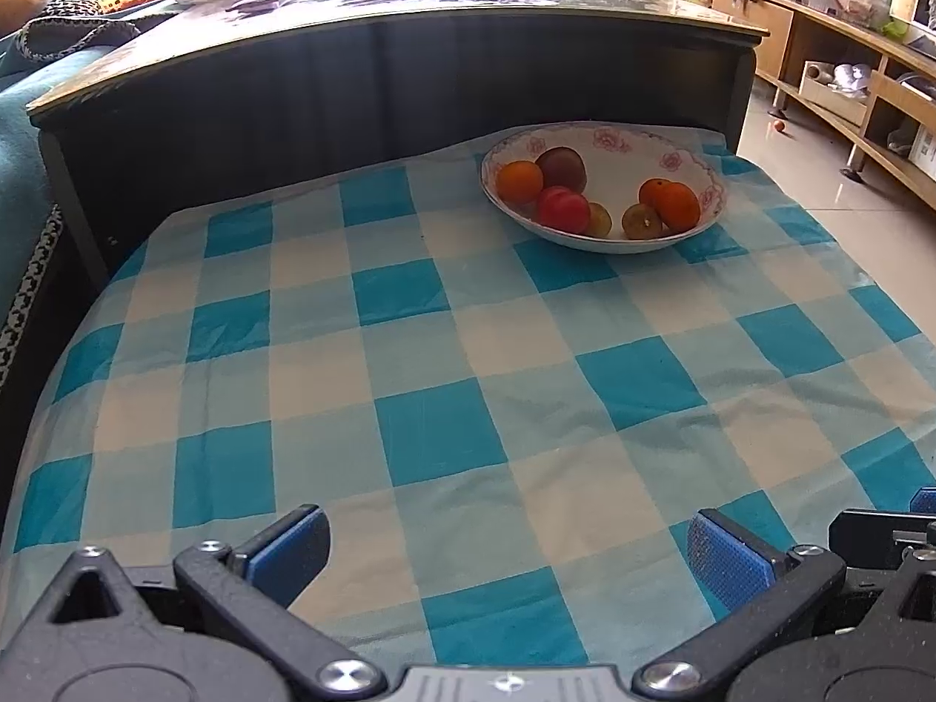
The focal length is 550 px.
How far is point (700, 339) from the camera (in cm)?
31.5
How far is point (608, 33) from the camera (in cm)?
38.1
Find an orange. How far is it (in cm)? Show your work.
Pixel: (522, 181)
Endpoints: (496, 183), (543, 183)
Size in the image = 543 − 496 = 47 px
Physical size ≈ 3.3 cm
Depth = focal length × physical size ÷ size in the image = 550 × 3.3 ÷ 47 = 38.6 cm
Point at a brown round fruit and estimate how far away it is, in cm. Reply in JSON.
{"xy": [562, 167], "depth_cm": 37.2}
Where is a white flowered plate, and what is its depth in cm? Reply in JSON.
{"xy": [620, 158], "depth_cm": 43.3}
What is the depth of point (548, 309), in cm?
33.2
